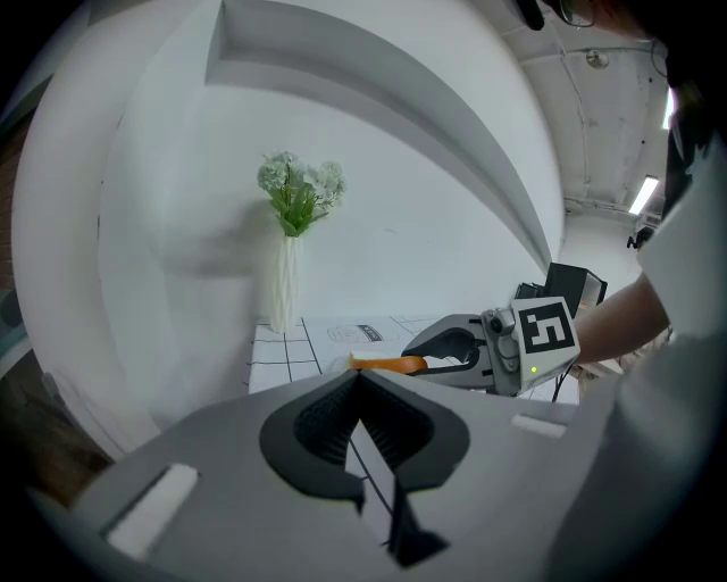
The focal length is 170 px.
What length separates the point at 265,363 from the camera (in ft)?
0.837

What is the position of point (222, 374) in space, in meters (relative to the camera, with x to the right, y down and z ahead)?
(-0.396, 0.243, 0.377)

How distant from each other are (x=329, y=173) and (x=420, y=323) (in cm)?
52.2

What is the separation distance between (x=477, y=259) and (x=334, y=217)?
75.3 centimetres

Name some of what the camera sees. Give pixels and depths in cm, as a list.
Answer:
- plain white wall (454, 216): 60.2 cm

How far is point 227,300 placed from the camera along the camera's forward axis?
346 mm

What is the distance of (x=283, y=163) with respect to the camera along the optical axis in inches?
8.14

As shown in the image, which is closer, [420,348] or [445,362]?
[420,348]

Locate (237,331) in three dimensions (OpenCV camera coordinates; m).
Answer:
(-0.314, 0.107, 0.375)

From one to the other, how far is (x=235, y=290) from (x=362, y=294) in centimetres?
34.2

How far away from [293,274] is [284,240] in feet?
0.223

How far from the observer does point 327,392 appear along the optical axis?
0.250ft

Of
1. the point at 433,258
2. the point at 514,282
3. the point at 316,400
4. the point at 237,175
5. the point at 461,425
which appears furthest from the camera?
the point at 514,282

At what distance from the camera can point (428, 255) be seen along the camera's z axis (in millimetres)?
593

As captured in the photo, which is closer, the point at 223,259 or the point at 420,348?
the point at 420,348

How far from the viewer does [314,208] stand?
29.5 cm

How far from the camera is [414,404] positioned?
0.065m

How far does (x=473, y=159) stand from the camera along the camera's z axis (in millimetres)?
557
